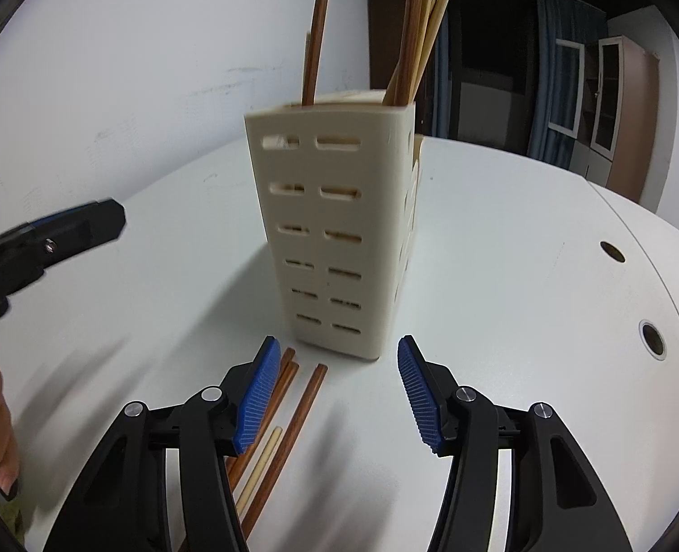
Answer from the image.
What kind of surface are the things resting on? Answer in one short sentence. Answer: They are resting on a smooth white tabletop.
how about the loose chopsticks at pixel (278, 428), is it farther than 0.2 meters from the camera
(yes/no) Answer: no
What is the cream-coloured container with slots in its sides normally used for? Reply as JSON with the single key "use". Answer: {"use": "holding and draining chopsticks or other utensils"}
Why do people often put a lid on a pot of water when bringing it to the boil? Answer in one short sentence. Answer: A lid traps heat, so the water boils faster and uses less energy.
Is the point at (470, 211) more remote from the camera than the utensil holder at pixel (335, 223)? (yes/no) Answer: yes
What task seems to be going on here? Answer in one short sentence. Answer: A gripper seems to be picking up chopsticks to put them in the holder.
